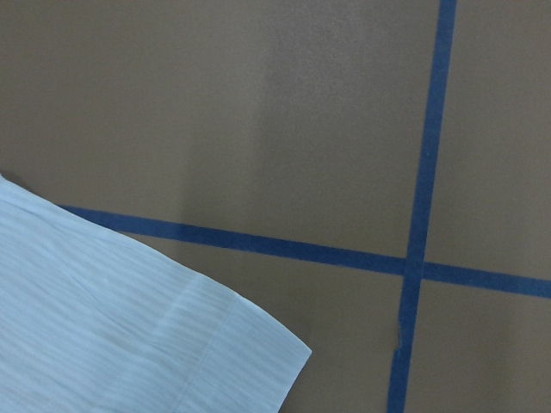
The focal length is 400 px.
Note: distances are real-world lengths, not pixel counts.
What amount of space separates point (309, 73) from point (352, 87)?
0.027 m

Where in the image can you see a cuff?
[129, 327]

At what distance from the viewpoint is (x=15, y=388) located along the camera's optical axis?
8.67 inches

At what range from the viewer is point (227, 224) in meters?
0.228

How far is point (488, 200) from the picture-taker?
0.227 m

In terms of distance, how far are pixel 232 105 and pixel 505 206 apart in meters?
0.168

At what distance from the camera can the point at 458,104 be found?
9.12 inches

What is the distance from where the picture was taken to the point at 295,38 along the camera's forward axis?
23.8 centimetres

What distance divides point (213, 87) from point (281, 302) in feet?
0.431

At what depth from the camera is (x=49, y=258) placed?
22.8 cm

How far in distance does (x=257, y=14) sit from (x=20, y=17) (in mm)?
147

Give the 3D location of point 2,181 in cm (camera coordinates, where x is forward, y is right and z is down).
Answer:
(23.0, -15.9, -1.4)

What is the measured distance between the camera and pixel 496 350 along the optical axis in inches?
8.63

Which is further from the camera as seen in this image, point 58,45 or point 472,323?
point 58,45

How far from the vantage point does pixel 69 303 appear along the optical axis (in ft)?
0.738

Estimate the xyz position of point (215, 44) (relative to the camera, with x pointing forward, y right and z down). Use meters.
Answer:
(0.239, -0.037, -0.097)
